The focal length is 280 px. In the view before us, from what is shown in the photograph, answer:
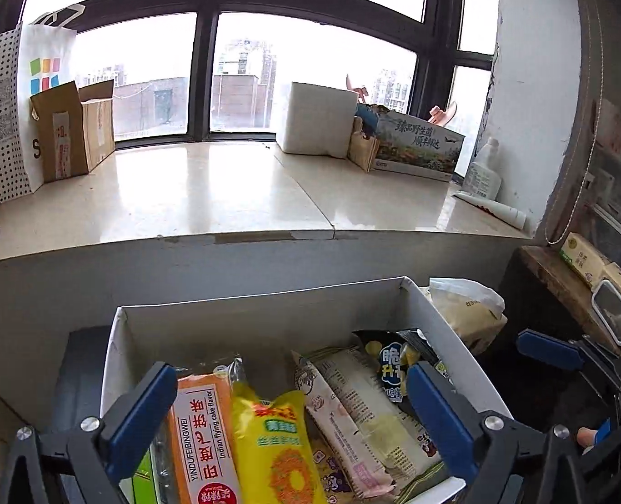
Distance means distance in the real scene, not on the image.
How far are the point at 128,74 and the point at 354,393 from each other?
0.895 m

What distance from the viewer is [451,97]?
0.764m

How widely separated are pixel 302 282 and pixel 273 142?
544mm

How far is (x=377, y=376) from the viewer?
0.262 metres

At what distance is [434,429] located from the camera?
0.077 metres

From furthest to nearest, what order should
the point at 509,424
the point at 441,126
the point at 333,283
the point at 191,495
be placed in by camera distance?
the point at 441,126, the point at 333,283, the point at 191,495, the point at 509,424

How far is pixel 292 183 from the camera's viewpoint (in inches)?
18.11

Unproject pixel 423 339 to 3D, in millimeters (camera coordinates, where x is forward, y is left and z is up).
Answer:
(233, -105, -77)

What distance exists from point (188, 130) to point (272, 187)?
0.453 metres

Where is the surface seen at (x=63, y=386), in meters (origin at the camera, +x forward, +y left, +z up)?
(0.205, 0.295, -0.151)

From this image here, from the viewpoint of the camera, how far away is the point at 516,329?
798 millimetres

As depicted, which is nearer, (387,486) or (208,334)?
(387,486)

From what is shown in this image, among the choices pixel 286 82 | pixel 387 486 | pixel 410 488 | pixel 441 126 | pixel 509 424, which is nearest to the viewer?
pixel 509 424

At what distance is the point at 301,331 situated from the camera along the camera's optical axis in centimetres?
27.0

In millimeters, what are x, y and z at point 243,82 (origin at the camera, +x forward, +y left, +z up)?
(685, 182, 494)

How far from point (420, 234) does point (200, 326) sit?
0.317 metres

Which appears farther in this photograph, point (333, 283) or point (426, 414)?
point (333, 283)

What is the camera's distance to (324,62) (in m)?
0.716

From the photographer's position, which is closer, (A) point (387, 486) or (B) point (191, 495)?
(B) point (191, 495)

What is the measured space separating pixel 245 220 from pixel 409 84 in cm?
87.1

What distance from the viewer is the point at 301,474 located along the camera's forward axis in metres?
0.143

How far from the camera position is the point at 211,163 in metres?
0.510

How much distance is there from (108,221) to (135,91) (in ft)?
1.856
